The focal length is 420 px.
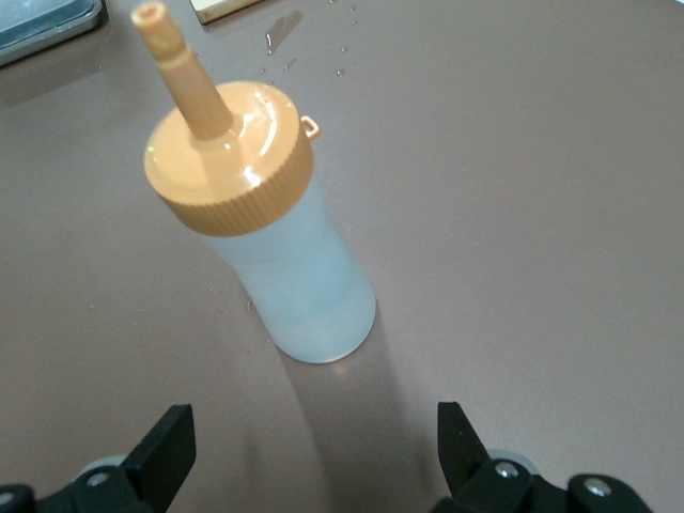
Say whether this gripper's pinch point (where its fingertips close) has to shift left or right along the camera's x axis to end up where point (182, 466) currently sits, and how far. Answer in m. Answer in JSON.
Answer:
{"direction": "left", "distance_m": 0.044}

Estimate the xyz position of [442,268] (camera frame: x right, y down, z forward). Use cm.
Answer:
(6.4, 0.7, 26.8)

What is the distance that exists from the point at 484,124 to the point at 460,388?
0.662ft

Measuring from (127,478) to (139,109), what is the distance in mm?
384

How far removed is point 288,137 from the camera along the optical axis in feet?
0.426

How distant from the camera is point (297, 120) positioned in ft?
0.441

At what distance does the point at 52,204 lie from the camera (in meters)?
0.358

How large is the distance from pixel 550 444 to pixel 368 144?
0.237m

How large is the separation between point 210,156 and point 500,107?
27.2 centimetres

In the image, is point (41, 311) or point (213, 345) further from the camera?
point (41, 311)

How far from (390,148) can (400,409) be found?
19.4cm

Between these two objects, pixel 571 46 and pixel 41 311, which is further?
pixel 571 46

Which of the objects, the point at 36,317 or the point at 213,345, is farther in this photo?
the point at 36,317

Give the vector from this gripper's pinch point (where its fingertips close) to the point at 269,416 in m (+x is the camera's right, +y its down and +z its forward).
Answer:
(-0.033, 0.033, 0.079)

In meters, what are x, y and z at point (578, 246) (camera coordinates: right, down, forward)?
(0.148, -0.007, 0.259)

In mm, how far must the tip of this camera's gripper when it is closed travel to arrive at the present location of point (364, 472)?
82

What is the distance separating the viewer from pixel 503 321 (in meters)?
0.246

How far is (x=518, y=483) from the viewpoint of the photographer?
98 mm

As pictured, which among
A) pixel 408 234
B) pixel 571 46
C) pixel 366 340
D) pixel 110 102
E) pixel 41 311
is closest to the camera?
pixel 366 340

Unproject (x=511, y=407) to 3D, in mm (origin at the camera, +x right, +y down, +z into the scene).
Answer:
(90, 81, 223)

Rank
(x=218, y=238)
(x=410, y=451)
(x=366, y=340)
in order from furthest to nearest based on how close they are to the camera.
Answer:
(x=366, y=340), (x=410, y=451), (x=218, y=238)

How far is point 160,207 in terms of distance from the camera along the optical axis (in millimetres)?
334

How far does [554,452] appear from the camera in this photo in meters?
0.209

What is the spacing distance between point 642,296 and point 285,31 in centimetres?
38.9

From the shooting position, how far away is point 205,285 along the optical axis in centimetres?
29.2

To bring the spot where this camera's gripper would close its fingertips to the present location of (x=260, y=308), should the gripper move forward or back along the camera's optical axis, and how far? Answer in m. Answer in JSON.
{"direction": "forward", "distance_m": 0.044}

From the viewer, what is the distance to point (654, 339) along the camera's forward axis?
0.226 meters
